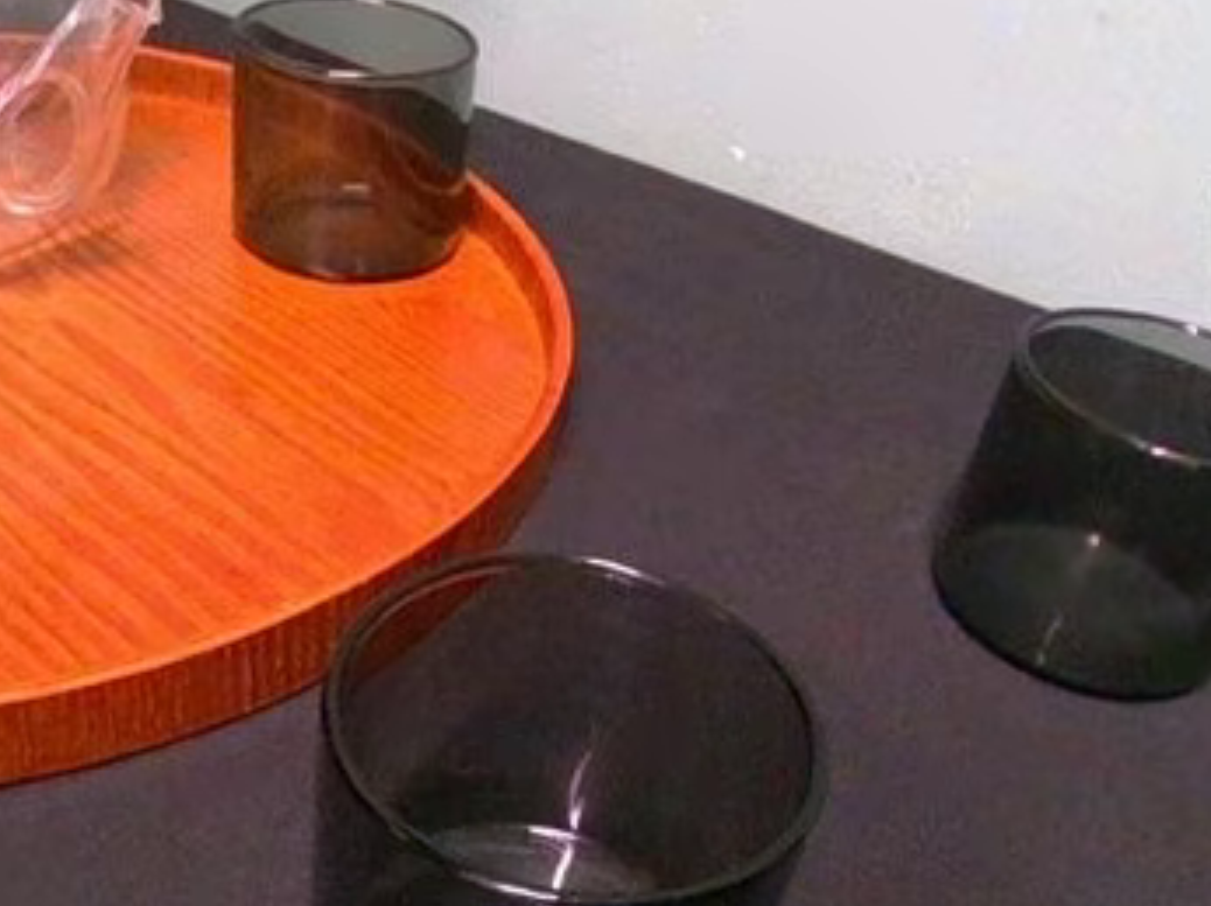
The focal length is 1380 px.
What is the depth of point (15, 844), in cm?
21.9
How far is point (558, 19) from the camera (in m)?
0.504
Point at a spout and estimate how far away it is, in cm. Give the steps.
Location: (54, 124)
Edge pixels: (34, 56), (122, 131)
Size in pixels = sqrt((122 - 34)^2 + (131 - 56)^2) = 116 px
Actual size: about 2.8 cm
Distance = focal length * actual size / size in pixels = 1380 * 2.8 / 116 = 33.3 cm
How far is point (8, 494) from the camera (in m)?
0.287
